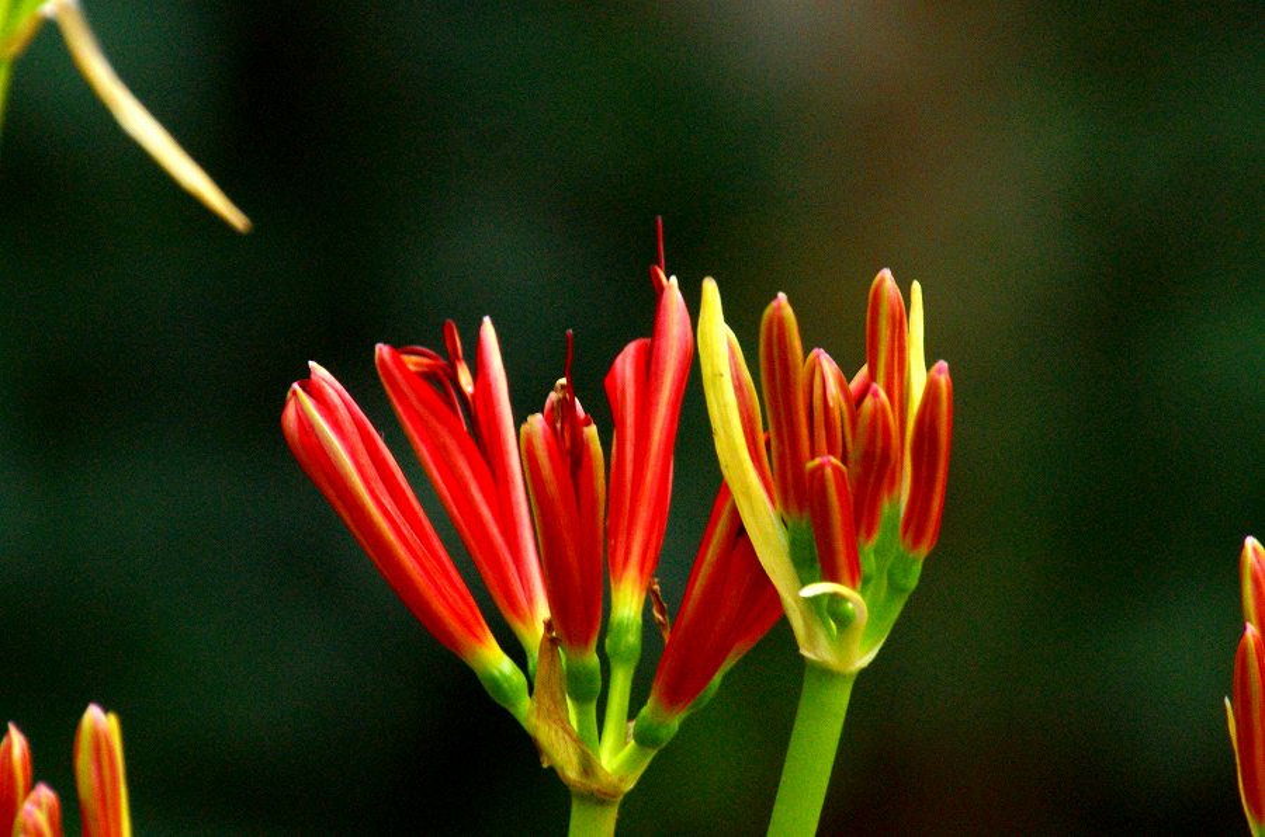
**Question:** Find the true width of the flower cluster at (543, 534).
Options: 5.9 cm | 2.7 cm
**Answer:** 5.9 cm

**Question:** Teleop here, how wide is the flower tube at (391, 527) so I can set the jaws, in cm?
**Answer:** 0.8 cm

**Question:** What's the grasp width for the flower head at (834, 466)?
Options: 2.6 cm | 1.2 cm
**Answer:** 2.6 cm

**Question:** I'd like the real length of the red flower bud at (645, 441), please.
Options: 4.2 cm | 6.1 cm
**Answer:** 4.2 cm

